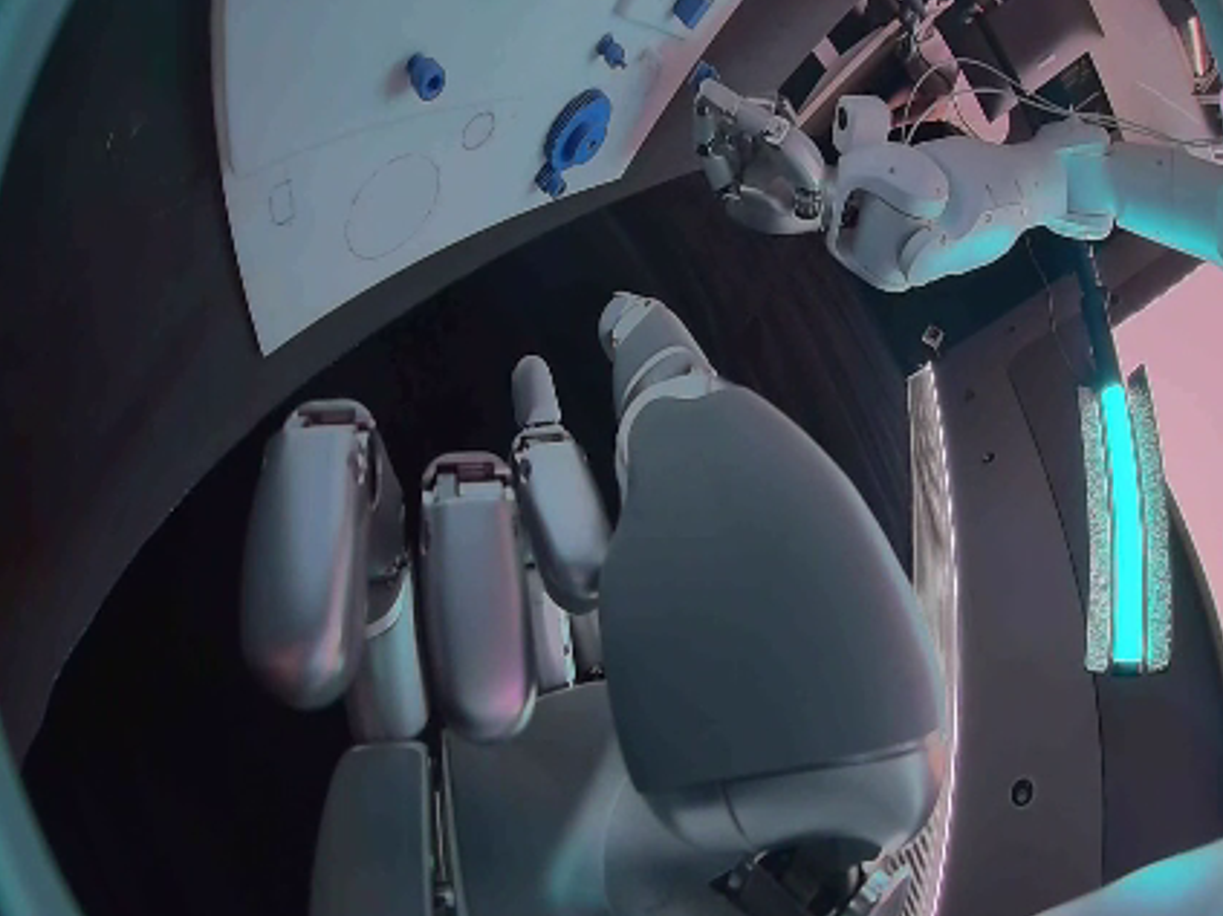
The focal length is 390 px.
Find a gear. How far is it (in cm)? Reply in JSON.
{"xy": [573, 125], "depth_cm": 24.6}
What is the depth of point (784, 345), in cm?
137.0
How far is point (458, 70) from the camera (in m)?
0.139
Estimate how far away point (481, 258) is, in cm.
32.1
